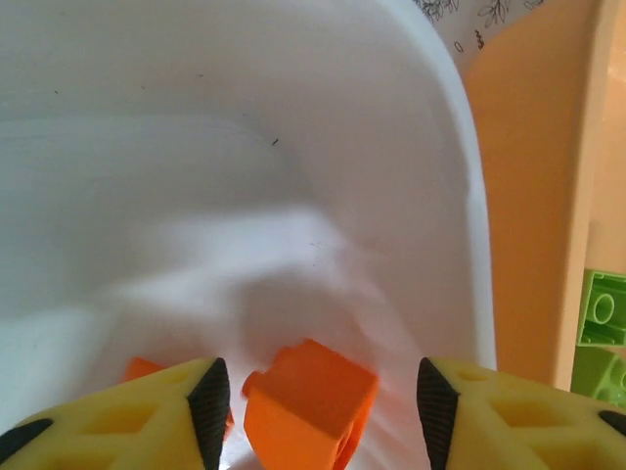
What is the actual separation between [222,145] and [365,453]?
4.92 inches

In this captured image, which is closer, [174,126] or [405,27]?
[405,27]

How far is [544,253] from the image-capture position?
9.9 cm

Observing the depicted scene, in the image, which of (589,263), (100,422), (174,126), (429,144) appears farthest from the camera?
(589,263)

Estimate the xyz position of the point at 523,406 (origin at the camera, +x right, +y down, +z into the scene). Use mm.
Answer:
(38, 32, 70)

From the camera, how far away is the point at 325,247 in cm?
13.0

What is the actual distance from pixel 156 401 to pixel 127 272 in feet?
0.183

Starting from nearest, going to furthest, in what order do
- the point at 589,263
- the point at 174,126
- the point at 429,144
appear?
1. the point at 429,144
2. the point at 174,126
3. the point at 589,263

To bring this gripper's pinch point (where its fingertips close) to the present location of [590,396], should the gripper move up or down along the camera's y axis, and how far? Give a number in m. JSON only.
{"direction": "down", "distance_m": 0.038}

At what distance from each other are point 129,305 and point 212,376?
0.161 feet

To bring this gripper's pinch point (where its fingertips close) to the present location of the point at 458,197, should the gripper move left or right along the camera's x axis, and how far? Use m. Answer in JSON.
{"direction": "right", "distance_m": 0.031}

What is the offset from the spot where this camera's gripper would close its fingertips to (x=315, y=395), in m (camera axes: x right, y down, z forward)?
(-0.002, 0.013, 0.019)

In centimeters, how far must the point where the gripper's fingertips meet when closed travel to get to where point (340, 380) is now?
2.9

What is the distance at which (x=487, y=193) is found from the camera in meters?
0.120

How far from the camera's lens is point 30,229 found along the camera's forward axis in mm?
104

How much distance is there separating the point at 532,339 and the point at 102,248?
0.123 m

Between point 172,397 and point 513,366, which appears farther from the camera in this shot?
point 513,366

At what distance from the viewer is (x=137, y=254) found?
0.375 feet

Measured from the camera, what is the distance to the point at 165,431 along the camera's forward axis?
60 mm

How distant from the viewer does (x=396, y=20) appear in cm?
7.0

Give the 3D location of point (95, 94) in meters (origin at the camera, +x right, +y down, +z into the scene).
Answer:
(-0.061, -0.039, 0.103)

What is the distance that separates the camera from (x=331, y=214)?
0.420 feet

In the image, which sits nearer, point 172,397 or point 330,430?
point 172,397

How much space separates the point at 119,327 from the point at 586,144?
0.138 m

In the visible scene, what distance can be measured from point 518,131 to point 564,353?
6.3 cm

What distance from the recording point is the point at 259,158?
12.3 cm

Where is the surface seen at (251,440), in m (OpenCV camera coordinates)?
(-0.020, 0.063, 0.116)
